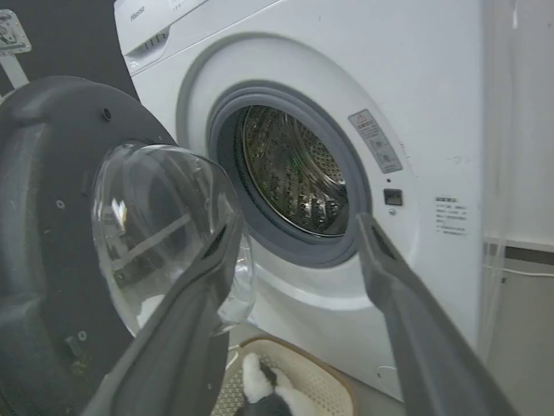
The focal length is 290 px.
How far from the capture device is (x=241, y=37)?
37.2cm

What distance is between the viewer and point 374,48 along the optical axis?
261 mm

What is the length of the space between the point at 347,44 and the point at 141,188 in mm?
258

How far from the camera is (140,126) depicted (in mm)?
392

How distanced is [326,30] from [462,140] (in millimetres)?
172

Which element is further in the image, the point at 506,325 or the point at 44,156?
the point at 506,325

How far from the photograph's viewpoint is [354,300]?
0.483 m

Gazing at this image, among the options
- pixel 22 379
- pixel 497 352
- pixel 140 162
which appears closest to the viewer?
pixel 22 379

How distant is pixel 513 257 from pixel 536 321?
0.715 ft

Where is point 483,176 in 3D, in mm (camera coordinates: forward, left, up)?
(255, -195, 30)

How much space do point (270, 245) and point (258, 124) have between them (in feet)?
0.825

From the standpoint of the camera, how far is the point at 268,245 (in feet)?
1.961

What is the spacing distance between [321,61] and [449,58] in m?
0.139

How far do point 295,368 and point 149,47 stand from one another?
27.15 inches

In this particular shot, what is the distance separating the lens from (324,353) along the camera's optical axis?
0.629 m

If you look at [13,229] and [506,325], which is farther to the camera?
[506,325]

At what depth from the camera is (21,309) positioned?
194mm

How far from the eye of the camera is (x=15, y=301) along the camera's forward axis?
19.6cm

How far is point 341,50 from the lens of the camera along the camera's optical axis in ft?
0.925

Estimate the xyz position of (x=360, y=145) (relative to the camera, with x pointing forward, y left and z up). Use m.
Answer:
(0.342, -0.103, 0.076)

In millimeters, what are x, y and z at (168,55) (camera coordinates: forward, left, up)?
(479, 183, 256)

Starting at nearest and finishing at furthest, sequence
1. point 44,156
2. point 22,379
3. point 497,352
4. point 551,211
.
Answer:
point 22,379, point 44,156, point 497,352, point 551,211
